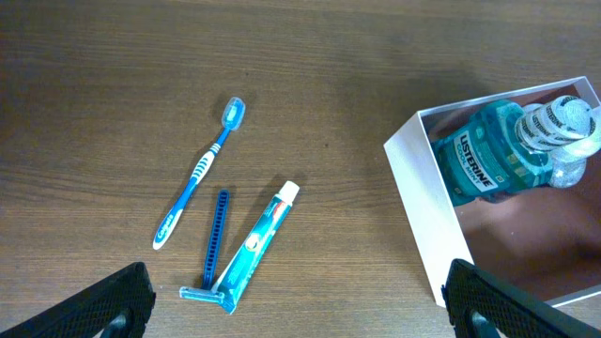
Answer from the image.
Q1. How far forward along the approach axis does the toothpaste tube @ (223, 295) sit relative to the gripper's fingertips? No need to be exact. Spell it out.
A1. Fourteen centimetres.

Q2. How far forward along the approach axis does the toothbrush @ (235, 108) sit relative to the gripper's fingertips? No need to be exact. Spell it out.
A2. Twenty-seven centimetres.

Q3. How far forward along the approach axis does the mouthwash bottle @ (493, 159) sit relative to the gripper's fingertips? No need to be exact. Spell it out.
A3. Fifteen centimetres.

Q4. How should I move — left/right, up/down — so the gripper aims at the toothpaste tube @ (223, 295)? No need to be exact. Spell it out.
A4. Left by eight centimetres, down by seventeen centimetres.

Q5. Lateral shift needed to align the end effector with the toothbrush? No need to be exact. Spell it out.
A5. Left by seven centimetres.

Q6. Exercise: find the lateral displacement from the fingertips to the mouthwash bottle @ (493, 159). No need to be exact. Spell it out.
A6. Right by sixteen centimetres.

